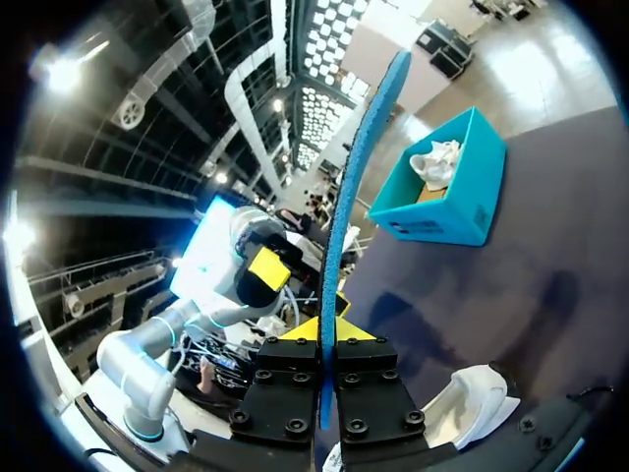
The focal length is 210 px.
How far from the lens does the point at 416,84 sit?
12.694ft

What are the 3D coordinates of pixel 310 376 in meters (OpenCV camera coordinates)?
(-0.007, 0.050, 0.066)

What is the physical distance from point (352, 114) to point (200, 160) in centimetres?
528.7

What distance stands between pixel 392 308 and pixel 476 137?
18.04 inches

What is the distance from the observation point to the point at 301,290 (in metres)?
2.562

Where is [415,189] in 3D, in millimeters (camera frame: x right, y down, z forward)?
(312, -188, 681)

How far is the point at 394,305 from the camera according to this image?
49.9 centimetres

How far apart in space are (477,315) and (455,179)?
9.23 inches

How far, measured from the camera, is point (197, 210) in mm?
5752

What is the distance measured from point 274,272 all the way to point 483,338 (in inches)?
12.37

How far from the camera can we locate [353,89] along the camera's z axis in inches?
218.79

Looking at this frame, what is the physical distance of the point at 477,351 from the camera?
8.75 inches

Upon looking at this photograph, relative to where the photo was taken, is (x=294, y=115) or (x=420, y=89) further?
(x=294, y=115)

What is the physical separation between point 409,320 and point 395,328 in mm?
45

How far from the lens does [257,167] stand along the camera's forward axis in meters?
7.277

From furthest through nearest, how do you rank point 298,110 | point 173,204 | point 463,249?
point 298,110 → point 173,204 → point 463,249

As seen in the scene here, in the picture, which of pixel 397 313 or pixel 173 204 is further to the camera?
pixel 173 204

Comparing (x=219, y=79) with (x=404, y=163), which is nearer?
(x=404, y=163)

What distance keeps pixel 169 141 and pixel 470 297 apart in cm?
562.9

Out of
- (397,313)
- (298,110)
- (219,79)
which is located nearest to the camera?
(397,313)

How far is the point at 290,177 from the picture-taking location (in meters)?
7.605

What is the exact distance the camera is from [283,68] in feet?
15.574

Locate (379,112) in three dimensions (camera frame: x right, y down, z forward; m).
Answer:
(0.019, -0.047, 0.063)
